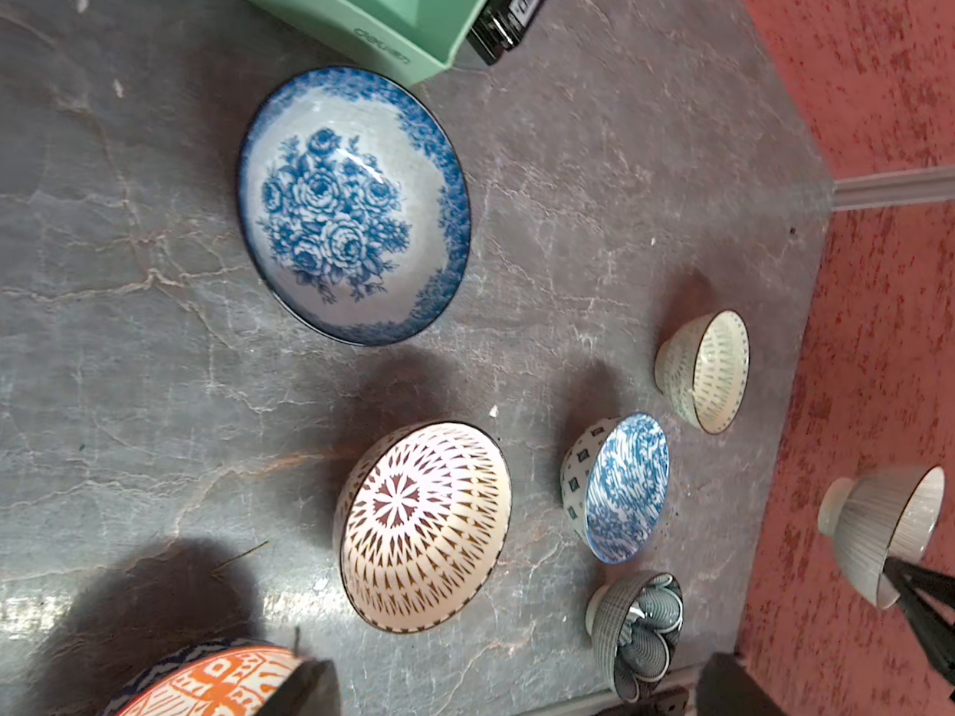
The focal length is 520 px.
In this picture, the cream lattice bowl near (421, 518) is left of the gripper or right?
left
What's the hand-relative offset to the blue-white floral bowl near (355, 202), in centimetres? Digits only. Positive means right and down and forward.
-8.8, -4.5, +23.6
Question for the scene: gripper goes 9 cm ahead in its facing direction — is the cream lattice bowl near (421, 518) still beyond it?
Yes
